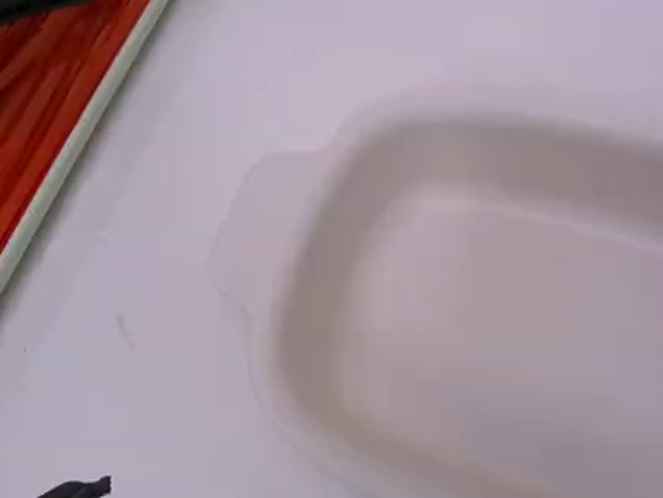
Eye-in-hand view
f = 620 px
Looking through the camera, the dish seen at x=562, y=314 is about 0.225 m away.
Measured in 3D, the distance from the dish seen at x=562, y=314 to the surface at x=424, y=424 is 0.067 m.
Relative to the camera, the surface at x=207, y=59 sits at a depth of 0.312 m.
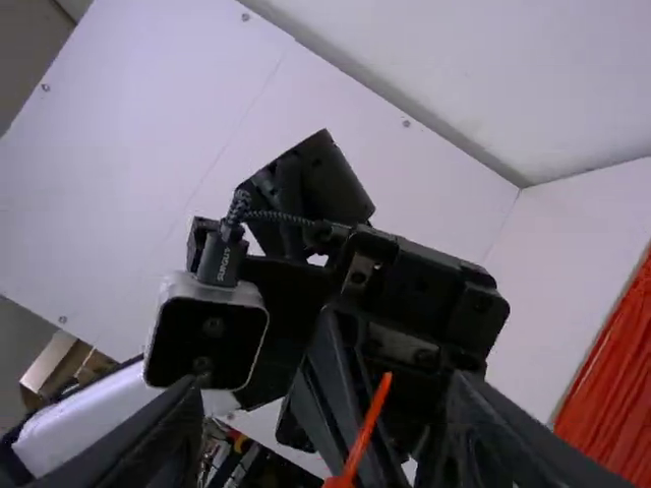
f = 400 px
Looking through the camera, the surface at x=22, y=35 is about 1.135 m away.
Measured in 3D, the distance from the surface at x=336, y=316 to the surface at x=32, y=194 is 0.903 m.
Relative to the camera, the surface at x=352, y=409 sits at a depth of 0.119 m.
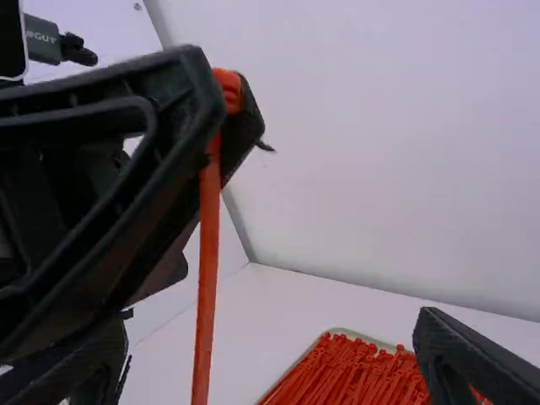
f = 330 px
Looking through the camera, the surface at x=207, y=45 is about 0.750 m away.
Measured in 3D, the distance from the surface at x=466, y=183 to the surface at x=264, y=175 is 0.441 m.
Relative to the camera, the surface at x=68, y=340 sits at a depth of 0.074 m.
